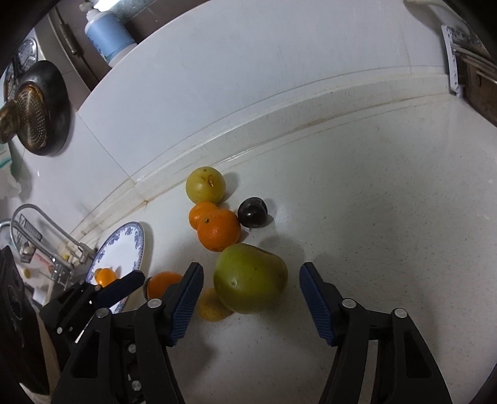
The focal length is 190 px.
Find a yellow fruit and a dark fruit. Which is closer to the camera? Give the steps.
Yellow fruit: pixel (206, 184), depth ≈ 20.4 cm
Dark fruit: pixel (252, 211), depth ≈ 16.5 cm
Compare the depths: 16.5 < 20.4
Closer: dark fruit
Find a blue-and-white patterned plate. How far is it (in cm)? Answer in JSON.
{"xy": [121, 253], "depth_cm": 26.7}
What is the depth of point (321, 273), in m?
0.128
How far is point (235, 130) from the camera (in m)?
0.267
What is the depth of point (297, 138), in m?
0.254
